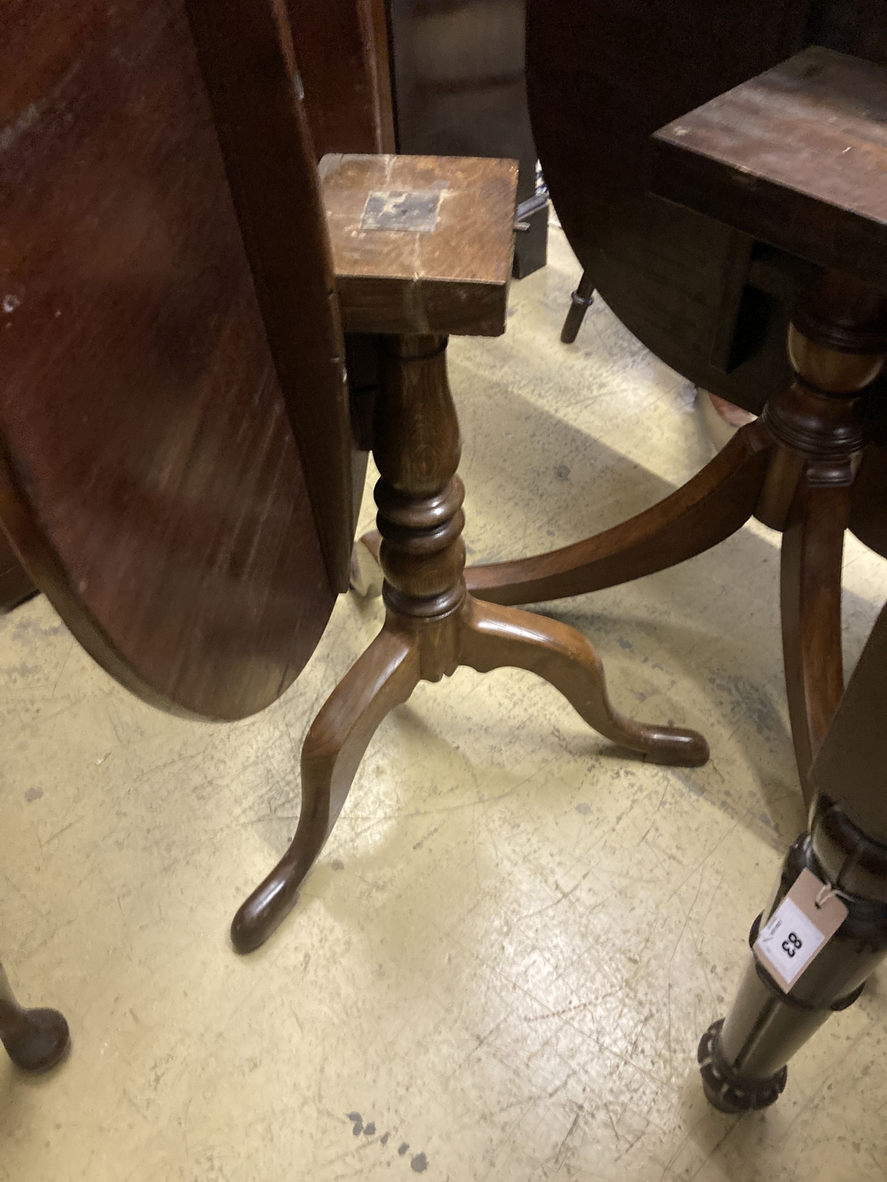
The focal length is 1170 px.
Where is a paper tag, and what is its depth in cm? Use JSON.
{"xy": [798, 929], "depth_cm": 104.6}
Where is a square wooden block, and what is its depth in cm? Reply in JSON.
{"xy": [422, 243], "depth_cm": 105.2}
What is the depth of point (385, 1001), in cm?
147.9
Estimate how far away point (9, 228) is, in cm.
73.8
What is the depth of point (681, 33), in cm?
138.4
